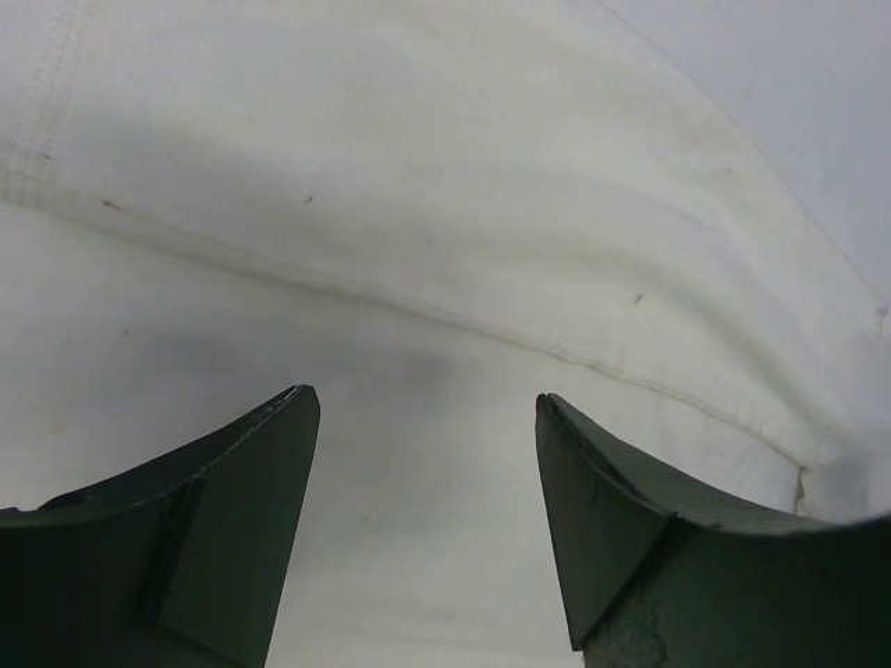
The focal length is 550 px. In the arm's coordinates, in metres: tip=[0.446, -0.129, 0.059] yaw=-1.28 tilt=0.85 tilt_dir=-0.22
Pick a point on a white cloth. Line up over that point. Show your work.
White cloth: pixel (435, 212)
Going straight down, the gripper lands at: (370, 372)
Error right in the image ~ 0.023 m
Error up in the image ~ 0.054 m
Image right, in the arm's axes = (cos(yaw), sin(yaw)) = (cos(-1.28), sin(-1.28)) = (0.287, -0.958)
Image up, in the arm's axes = (-sin(yaw), cos(yaw)) = (0.958, 0.287)
Move = error right * image right + error up * image up = 0.023 * (0.287, -0.958) + 0.054 * (0.958, 0.287) = (0.058, -0.007) m
Goal = tip + move = (0.446, -0.129) + (0.058, -0.007) = (0.504, -0.136) m
Length of the move = sqrt(0.058**2 + (-0.007)**2) = 0.058 m
Lined up before moving (within 0.02 m)? 0.058 >= 0.02, so no
